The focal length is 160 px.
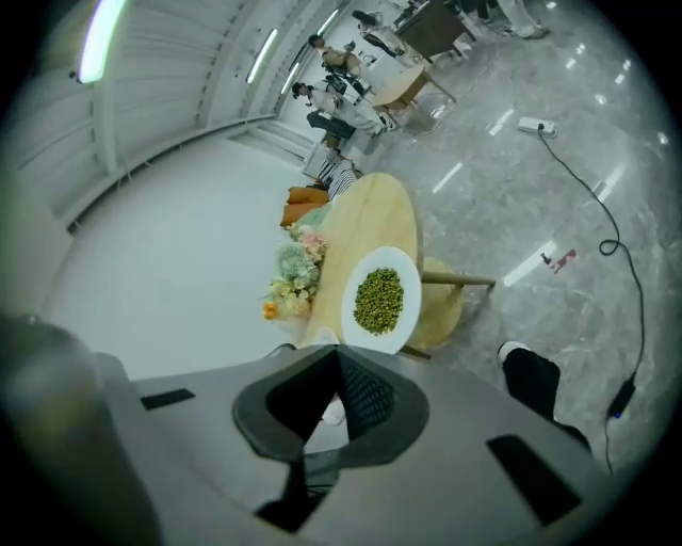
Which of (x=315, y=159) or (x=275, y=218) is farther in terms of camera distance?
(x=315, y=159)

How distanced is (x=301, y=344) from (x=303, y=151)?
4.326 meters

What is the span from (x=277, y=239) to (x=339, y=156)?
4.771ft

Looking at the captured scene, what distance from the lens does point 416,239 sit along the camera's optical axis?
18.5 cm

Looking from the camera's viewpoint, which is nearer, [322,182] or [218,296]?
[218,296]

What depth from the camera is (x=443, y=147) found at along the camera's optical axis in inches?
37.48

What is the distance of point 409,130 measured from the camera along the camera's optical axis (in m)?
1.388

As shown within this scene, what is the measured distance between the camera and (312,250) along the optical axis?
0.455 meters

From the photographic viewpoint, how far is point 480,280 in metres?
0.506

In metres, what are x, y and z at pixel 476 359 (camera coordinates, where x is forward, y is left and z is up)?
(0.529, -0.605, -0.401)

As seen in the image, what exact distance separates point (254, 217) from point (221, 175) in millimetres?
852

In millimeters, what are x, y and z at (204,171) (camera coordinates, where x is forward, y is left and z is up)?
(1403, 1625, 1175)

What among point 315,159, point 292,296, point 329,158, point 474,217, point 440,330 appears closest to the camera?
point 292,296

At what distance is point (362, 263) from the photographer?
0.821 feet

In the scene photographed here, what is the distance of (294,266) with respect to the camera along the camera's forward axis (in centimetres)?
41.2

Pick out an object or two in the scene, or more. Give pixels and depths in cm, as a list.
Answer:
- bean plate (379, 300): 20.6 cm

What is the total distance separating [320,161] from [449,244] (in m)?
2.578

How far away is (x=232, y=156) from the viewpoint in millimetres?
1854
